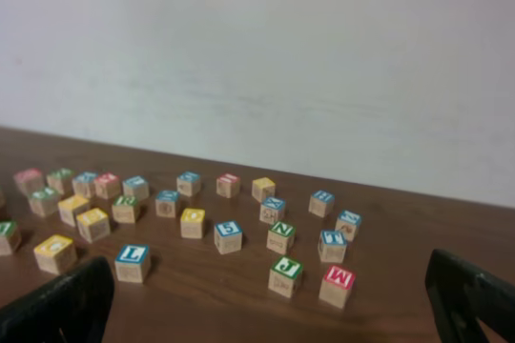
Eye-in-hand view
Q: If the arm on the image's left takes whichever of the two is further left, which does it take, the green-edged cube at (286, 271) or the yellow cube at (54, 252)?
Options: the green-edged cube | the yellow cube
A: the yellow cube
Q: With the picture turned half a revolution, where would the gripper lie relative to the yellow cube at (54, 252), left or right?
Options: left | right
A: left
